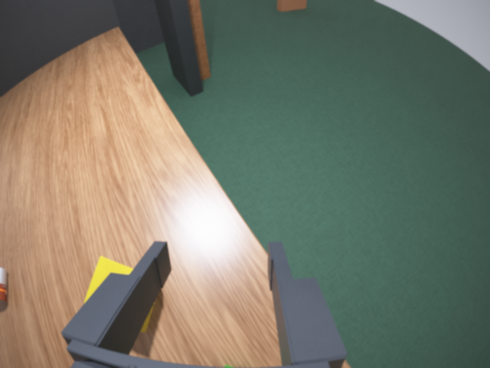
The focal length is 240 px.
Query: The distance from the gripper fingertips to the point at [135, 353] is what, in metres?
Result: 0.226
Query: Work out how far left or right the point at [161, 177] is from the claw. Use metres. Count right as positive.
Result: -0.120
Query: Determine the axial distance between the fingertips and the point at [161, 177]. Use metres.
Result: 0.234
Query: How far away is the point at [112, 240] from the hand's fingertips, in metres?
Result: 0.253
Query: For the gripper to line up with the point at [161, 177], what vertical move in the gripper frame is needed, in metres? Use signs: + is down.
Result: -0.005
